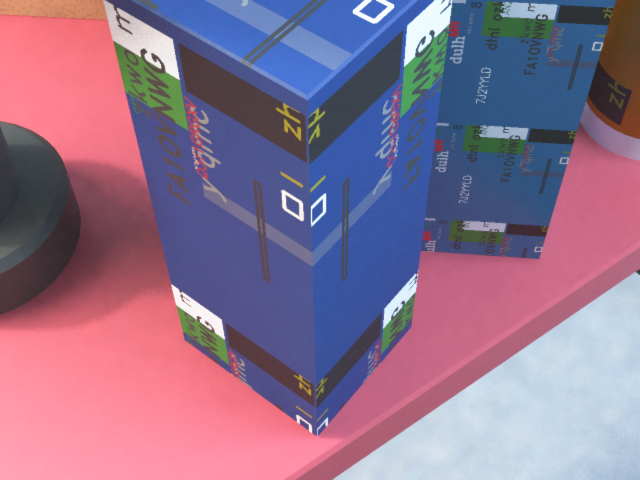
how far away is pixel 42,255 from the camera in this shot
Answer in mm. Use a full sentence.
From the lens, pixel 42,255 is about 430 mm away.
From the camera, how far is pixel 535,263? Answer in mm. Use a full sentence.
Judging by eye, pixel 535,263 is 454 mm from the camera.
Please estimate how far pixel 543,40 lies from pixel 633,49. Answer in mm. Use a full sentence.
Between pixel 543,40 and pixel 633,49, the distance is 115 mm.
